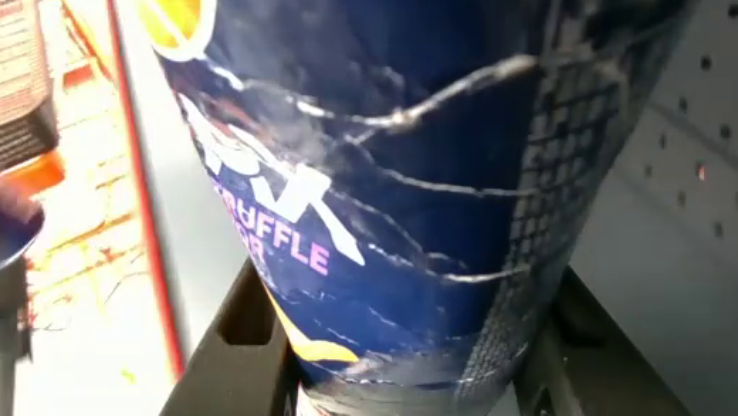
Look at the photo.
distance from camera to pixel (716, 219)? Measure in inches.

Estimated at 9.6 in.

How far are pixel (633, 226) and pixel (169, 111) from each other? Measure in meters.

Approximately 0.393 m.

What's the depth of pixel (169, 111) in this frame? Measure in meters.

Estimated at 0.438 m.

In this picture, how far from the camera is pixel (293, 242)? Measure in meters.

Around 0.063 m.

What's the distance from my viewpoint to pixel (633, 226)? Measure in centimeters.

Approximately 29.2 cm.

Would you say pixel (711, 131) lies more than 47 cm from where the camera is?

no

